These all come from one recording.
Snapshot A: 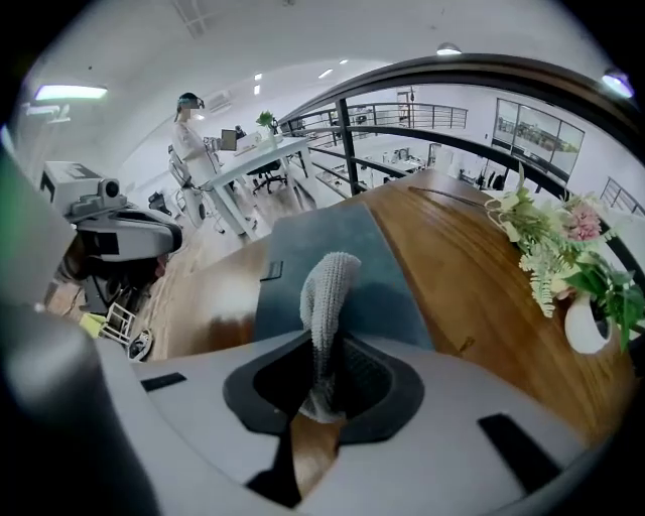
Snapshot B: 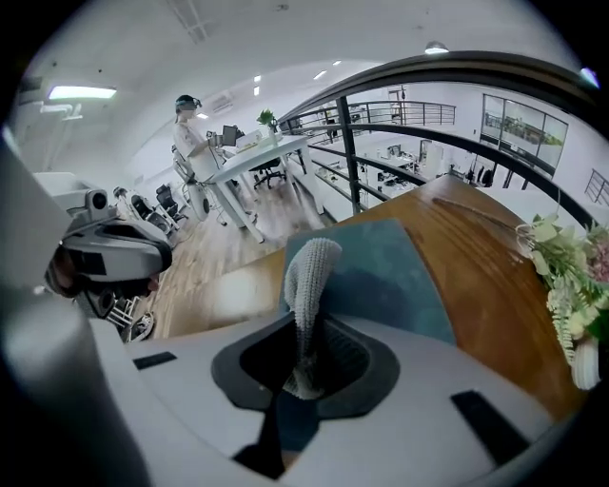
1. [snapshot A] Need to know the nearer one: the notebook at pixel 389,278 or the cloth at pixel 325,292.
The cloth.
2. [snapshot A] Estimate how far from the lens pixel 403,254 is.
Approximately 160mm.
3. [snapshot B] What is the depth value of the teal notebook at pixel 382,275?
Approximately 121mm.
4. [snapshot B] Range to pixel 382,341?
Approximately 59mm.
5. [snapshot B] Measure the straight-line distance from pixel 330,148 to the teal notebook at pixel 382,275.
Approximately 1115mm.
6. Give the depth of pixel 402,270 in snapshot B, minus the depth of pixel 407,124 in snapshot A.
-3235mm.
